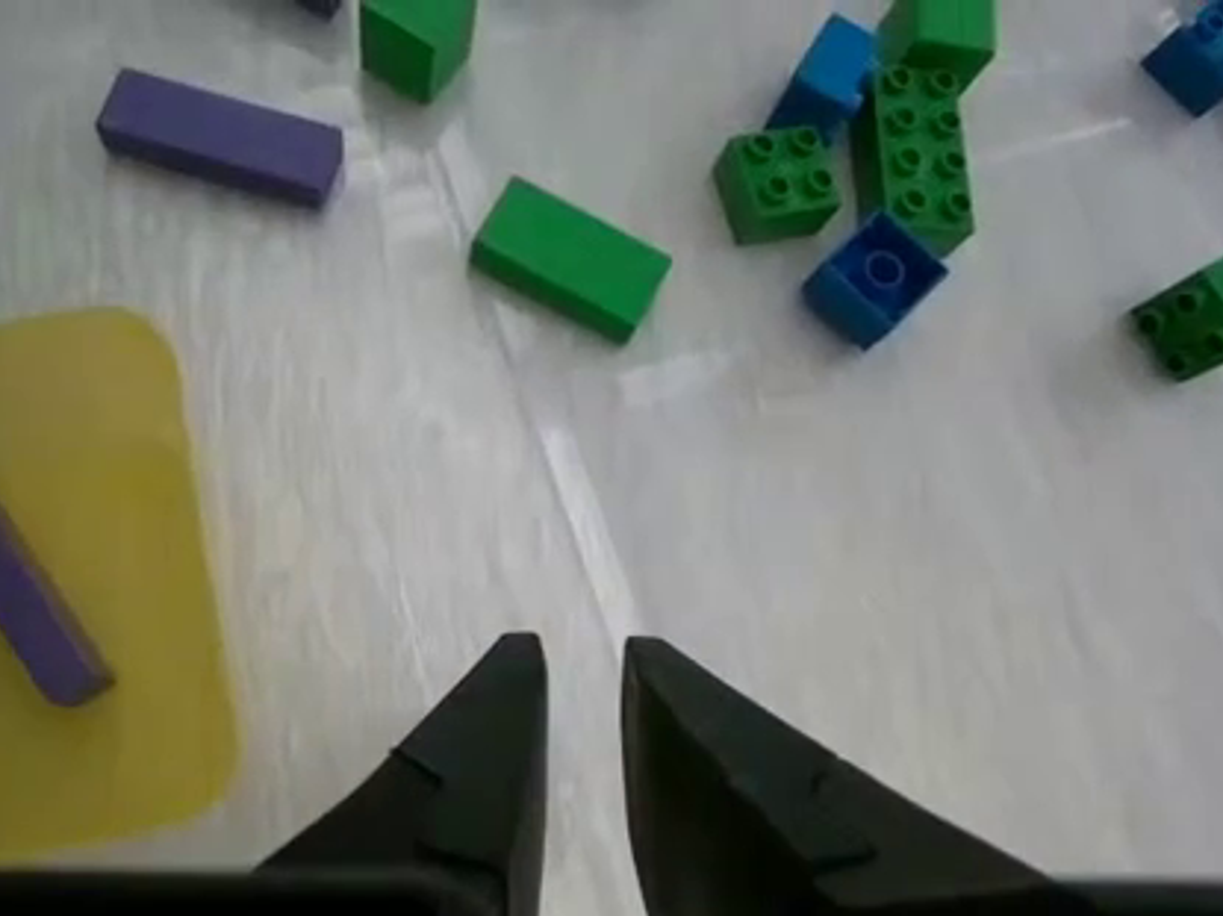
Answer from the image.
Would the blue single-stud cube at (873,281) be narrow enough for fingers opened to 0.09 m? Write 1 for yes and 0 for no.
1
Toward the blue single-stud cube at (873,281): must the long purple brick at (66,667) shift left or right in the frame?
right
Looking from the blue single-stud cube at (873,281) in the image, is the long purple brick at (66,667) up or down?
down
